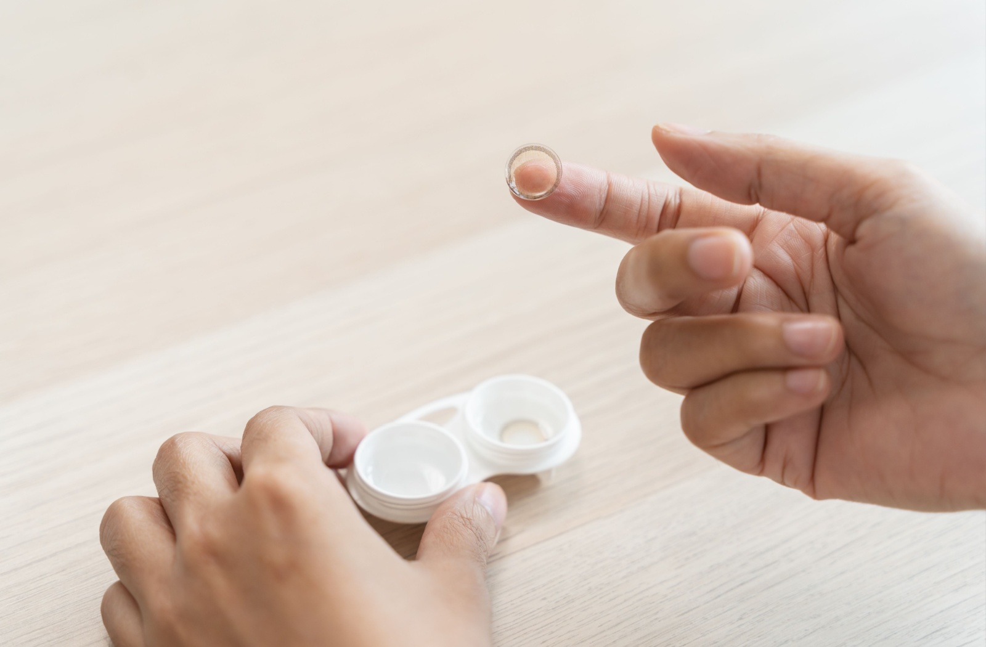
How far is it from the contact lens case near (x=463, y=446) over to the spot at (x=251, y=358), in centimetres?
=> roughly 6.9 centimetres
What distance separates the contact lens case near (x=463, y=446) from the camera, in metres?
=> roughly 0.281 metres
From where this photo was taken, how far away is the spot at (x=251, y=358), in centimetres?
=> roughly 31.1 centimetres
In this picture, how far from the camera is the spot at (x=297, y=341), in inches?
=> roughly 12.4 inches
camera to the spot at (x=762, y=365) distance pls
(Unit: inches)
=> roughly 9.2 inches
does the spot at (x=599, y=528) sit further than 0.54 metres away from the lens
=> no
